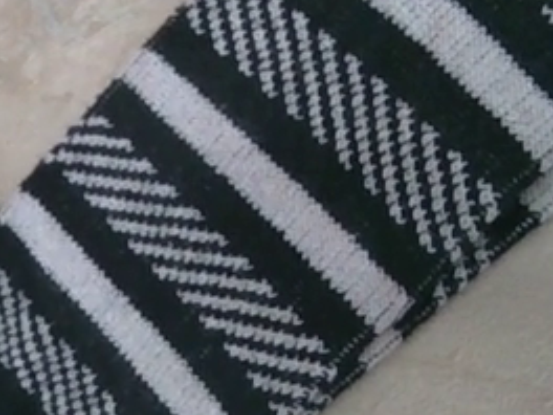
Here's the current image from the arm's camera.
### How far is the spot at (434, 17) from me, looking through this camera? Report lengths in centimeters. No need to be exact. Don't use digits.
Seventeen centimetres.

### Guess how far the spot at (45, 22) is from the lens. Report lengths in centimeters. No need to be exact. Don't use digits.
Twenty centimetres.

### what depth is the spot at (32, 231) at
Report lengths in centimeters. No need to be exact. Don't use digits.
Nineteen centimetres.

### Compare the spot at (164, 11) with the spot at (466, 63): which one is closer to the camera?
The spot at (466, 63).

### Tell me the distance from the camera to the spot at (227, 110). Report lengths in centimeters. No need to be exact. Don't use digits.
Eighteen centimetres.

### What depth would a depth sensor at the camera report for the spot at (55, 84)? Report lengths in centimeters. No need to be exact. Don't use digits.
Twenty centimetres.

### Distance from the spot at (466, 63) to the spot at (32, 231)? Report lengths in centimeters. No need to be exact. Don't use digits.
Ten centimetres.

